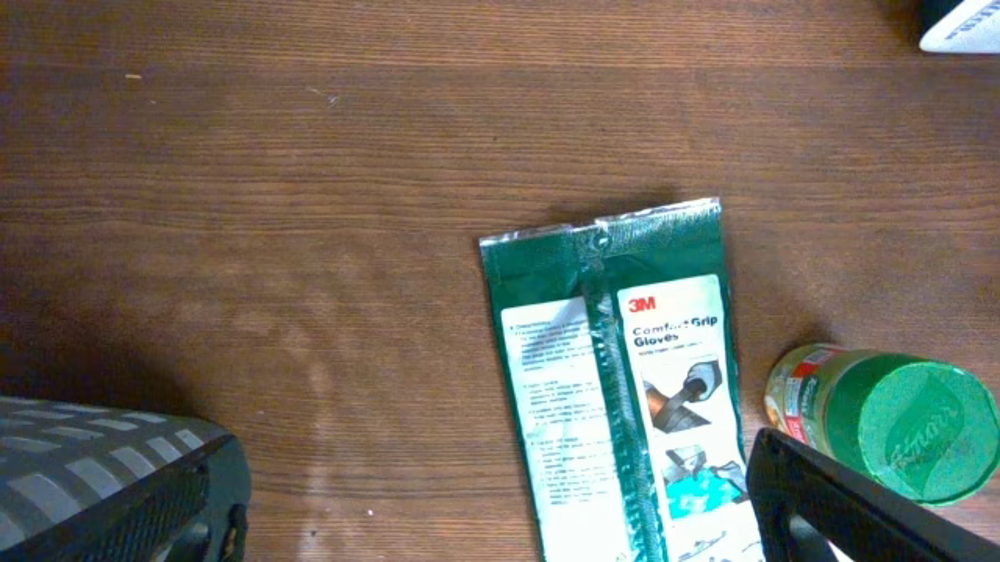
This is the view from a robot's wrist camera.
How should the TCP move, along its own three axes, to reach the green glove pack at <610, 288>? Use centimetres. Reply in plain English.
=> Move 6.4cm right, 6.3cm down and 19.7cm forward.
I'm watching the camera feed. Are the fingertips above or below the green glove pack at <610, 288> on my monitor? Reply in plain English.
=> The fingertips appear below the green glove pack at <610, 288> in the image.
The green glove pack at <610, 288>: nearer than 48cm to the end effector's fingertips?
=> Yes.
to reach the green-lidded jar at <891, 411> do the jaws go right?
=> Yes.
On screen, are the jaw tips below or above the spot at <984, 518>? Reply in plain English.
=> The jaw tips appear above the spot at <984, 518> in the image.
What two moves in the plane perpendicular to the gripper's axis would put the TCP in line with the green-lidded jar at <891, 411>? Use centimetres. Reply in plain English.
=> The gripper should go 17.7cm right and 8.1cm down.
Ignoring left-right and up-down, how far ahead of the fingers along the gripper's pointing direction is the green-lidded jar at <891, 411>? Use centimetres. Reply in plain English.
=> 10.8cm more.
